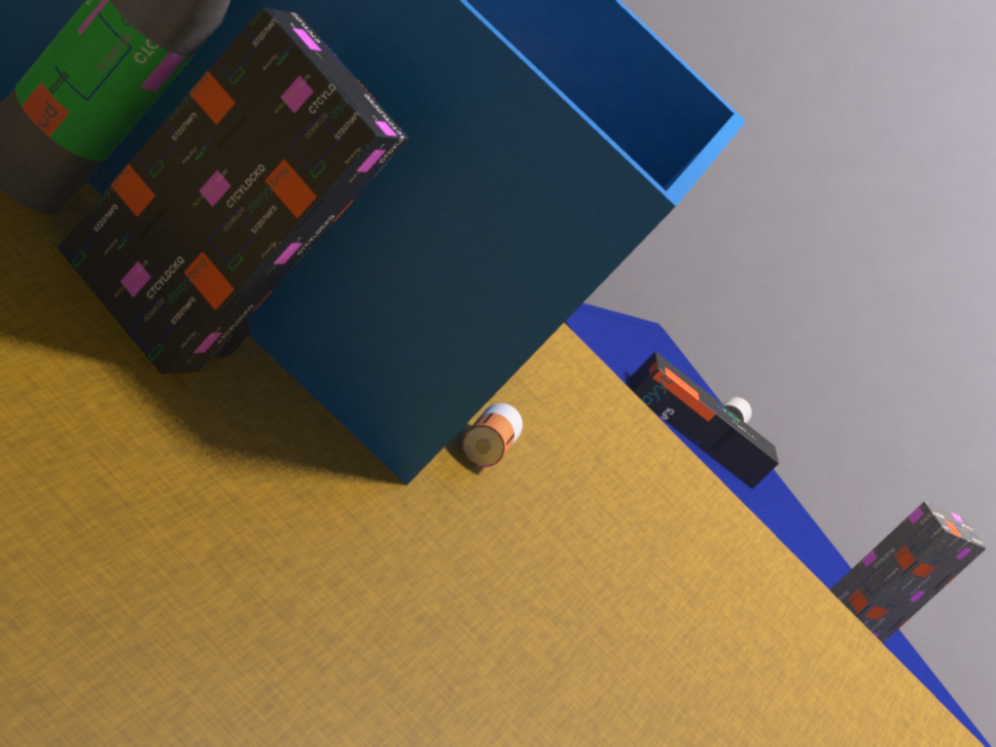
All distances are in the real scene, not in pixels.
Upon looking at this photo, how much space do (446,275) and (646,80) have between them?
0.305 metres

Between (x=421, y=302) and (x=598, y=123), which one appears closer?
(x=421, y=302)

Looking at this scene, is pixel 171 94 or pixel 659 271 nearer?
pixel 171 94

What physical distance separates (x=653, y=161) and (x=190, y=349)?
0.441m

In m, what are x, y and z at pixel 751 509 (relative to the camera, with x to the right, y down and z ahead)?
(0.265, 0.142, 2.567)

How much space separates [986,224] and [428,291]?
289.9 cm

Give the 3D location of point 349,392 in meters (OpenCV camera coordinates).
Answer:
(-0.082, 0.010, 1.355)

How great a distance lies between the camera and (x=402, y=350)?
52.84 inches

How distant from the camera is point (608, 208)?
1297 mm

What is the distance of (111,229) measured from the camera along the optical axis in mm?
1256

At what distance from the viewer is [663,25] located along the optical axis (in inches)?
176.30

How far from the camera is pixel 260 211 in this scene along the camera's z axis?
4.001ft

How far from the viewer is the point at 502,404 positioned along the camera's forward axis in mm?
1486

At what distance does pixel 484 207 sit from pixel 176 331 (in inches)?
7.21

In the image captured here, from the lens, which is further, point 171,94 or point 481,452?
point 481,452

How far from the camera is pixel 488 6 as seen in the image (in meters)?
1.581

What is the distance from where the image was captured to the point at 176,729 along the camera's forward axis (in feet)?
3.343

